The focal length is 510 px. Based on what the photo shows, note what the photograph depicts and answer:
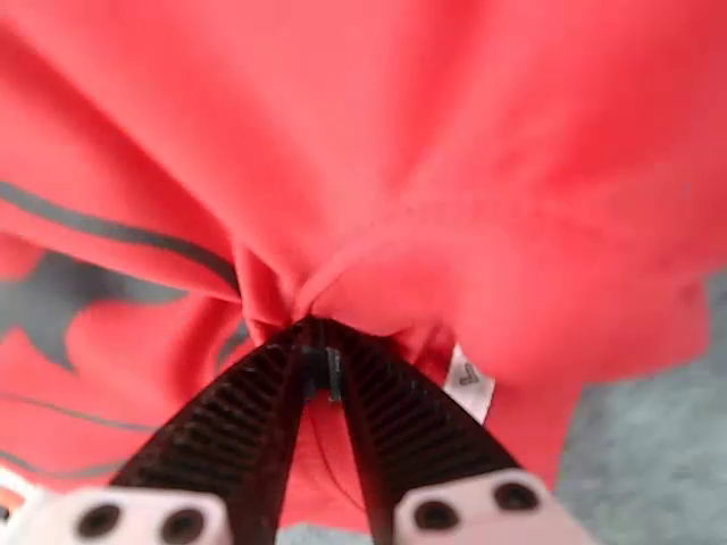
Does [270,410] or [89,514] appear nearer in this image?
[89,514]

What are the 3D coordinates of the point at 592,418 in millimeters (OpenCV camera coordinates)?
(56, 36, 124)

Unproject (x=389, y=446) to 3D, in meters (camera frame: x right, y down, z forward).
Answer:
(0.005, 0.030, 0.087)

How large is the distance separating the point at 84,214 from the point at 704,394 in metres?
0.14

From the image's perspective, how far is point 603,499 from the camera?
143 mm

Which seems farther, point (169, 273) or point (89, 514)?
point (169, 273)

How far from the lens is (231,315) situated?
127 millimetres

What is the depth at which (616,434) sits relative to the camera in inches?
4.92

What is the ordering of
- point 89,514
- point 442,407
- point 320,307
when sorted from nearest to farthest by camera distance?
1. point 89,514
2. point 442,407
3. point 320,307

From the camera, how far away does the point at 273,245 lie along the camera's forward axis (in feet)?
0.36

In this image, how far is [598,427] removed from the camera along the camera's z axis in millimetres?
125

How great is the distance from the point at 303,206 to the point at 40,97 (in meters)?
0.06

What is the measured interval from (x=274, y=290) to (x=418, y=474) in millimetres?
54

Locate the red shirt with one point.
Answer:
[454,149]

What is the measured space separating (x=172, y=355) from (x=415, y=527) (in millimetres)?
81

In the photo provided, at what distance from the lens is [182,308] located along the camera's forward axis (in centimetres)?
12.6

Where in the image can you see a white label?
(466, 380)

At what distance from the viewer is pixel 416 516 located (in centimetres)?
7.3

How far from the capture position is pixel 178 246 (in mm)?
117
